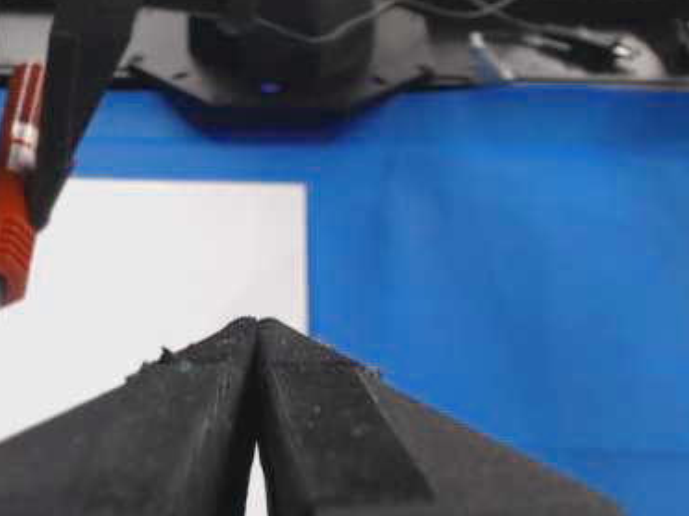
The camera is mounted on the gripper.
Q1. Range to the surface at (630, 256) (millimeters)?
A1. 517 millimeters, roughly.

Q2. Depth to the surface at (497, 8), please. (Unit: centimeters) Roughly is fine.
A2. Somewhere near 70 centimeters.

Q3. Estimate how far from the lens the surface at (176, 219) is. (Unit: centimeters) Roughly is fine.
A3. I'd estimate 51 centimeters.

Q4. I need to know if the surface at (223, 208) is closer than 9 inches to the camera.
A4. no

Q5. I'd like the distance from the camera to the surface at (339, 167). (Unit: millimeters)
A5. I'd estimate 568 millimeters.

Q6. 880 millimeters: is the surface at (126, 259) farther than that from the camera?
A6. no

